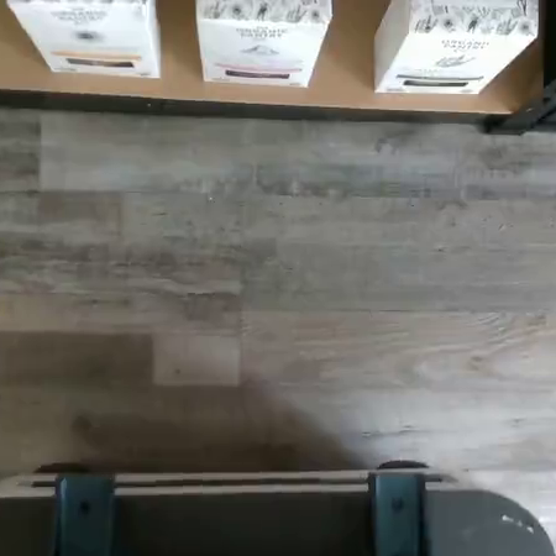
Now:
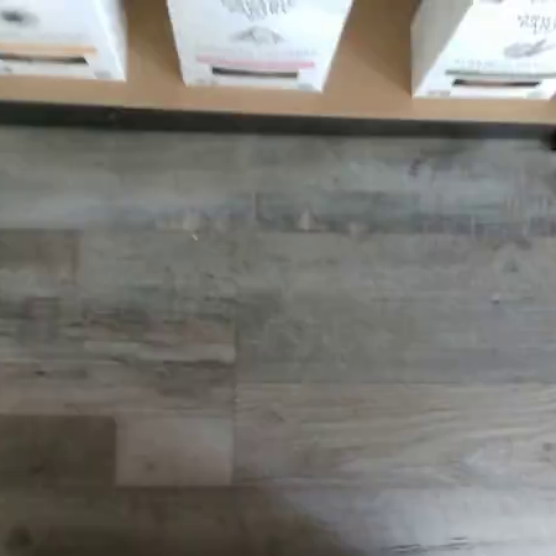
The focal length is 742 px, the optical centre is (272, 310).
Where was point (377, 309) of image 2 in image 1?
[349, 254]
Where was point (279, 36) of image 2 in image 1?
[276, 51]
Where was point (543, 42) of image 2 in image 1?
[463, 57]
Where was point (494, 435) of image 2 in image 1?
[437, 350]
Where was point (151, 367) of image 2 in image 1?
[177, 297]
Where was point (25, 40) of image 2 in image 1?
[90, 50]
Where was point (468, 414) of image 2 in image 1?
[417, 334]
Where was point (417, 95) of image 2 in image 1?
[378, 91]
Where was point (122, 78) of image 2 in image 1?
[158, 77]
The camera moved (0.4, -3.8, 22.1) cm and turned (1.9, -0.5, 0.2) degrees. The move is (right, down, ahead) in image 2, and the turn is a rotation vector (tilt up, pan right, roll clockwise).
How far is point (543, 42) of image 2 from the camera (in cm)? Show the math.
Same point in image 1: (463, 57)
Lens distortion: small
Corrected for the turn = (463, 57) rotated by (-1.9, 0.5, -0.2) degrees = (467, 83)
Disparity in x = 467 - 543 = -76 px
Pixels from centre = 467 - 272 = 195 px
Depth = (focal length × move right - pixels from centre × move ahead) / disparity = (742 × 0.4 - 195 × 22.1) / (-76) = (296.8 - 4309.5) / (-76) = -4012.7 / (-76) = 52.8 cm
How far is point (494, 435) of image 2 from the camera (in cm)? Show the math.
Same point in image 1: (437, 350)
Lens distortion: small
Corrected for the turn = (437, 350) rotated by (-1.9, 0.5, -0.2) degrees = (444, 374)
Disparity in y = 374 - 435 = -61 px
Pixels from centre = 374 - 310 = 64 px
Depth = (focal length × move down - pixels from centre × move ahead) / disparity = (742 × (-3.8) - 64 × 22.1) / (-61) = (-2819.6 - 1414.4) / (-61) = -4234 / (-61) = 69.4 cm
